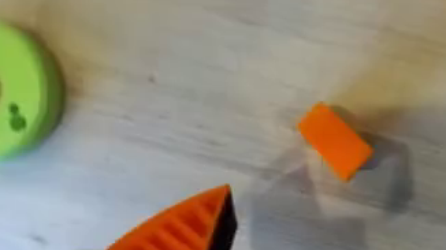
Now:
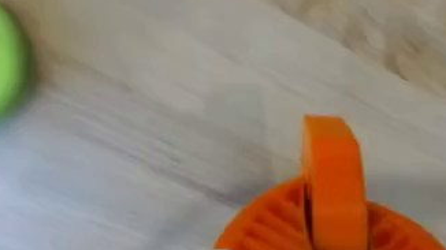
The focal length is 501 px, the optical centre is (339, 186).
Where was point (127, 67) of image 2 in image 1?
[146, 57]
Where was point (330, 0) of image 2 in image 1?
out of view
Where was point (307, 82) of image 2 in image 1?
[335, 28]
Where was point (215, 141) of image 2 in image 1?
[250, 116]
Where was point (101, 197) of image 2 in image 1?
[153, 196]
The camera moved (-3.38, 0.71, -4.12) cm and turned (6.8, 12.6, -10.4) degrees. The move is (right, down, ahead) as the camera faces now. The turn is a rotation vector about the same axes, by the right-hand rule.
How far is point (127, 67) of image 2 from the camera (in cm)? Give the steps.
In image 1: (146, 57)
Lens distortion: small
With the camera's turn undone = (146, 57) rotated by (-6.8, -12.6, 10.4) degrees = (39, 62)
Disparity in x = 39 - 127 = -88 px
Pixels from centre = 39 - 339 = -300 px
Depth = (focal length * move right - pixels from centre * move ahead) / disparity = (501 * (-3.38) - (-300) * (-4.12)) / (-88) = (-1693.38 - 1236) / (-88) = -2929.38 / (-88) = 33.3 cm
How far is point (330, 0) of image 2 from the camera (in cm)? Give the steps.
In image 1: out of view, so can't triangulate
Depth: about 35.7 cm
